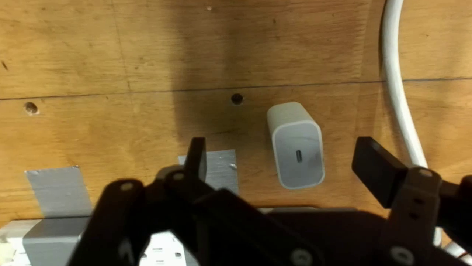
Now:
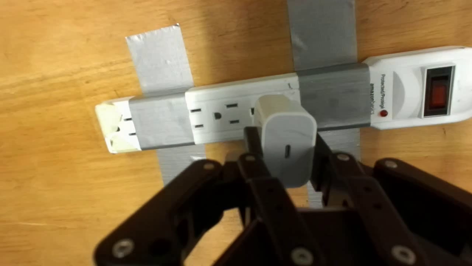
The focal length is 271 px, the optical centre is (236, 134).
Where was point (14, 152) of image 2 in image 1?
out of view
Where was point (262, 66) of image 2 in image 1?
hidden
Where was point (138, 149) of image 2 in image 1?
out of view
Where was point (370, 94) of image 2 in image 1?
hidden
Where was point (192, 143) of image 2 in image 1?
out of view
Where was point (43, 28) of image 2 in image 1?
out of view
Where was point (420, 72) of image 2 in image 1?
hidden
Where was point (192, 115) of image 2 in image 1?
hidden
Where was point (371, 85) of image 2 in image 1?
hidden
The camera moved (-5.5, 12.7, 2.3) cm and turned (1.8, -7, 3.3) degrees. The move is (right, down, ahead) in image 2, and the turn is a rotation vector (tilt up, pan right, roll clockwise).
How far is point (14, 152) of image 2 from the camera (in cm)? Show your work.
Match in image 1: out of view, so can't triangulate
Estimated depth ≈ 27.3 cm
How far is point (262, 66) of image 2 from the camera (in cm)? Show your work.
Match in image 1: hidden, so can't triangulate
Estimated depth ≈ 21.4 cm
